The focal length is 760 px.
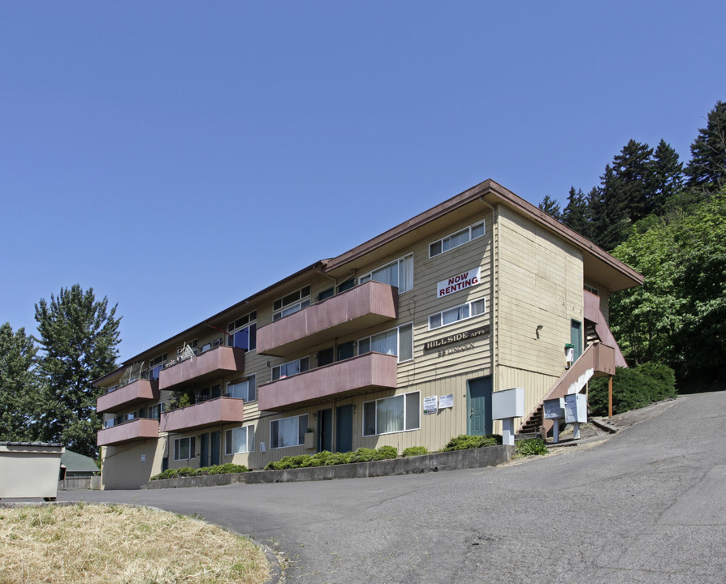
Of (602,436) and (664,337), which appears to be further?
(664,337)

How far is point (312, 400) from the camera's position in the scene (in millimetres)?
28656

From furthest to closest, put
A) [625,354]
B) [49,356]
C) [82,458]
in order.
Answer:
[49,356]
[82,458]
[625,354]

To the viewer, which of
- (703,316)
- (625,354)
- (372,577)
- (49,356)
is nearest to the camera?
(372,577)

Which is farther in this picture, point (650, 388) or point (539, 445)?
point (650, 388)

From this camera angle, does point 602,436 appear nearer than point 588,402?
Yes

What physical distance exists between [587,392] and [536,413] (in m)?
2.56

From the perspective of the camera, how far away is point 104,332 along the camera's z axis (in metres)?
66.0

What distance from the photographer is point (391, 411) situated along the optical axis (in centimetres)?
2577

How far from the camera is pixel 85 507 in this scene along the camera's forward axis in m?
12.7

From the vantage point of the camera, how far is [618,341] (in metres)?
37.5

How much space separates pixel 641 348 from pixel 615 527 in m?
29.0

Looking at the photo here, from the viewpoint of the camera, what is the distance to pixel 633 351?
37500mm

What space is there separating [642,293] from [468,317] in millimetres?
15591

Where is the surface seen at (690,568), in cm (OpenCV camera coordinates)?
(331, 280, 769)

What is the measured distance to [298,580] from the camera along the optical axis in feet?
28.2

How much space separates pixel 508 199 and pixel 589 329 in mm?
8271

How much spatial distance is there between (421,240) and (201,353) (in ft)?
48.7

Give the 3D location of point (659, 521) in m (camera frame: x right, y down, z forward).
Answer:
(3.75, 2.92, 9.64)

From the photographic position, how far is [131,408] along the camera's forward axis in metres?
48.8

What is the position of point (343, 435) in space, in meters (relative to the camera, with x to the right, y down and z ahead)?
(-0.70, 5.26, 27.91)

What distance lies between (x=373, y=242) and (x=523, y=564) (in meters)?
19.1

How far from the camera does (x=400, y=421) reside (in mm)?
25266
